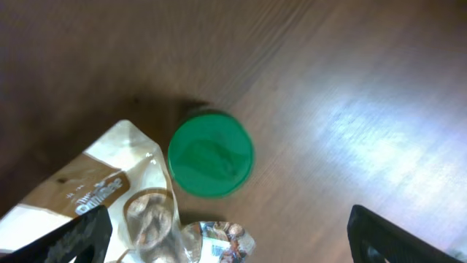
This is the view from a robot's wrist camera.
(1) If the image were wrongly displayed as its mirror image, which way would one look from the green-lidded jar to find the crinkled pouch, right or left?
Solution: right
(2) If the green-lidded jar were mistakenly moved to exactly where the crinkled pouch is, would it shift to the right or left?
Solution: left
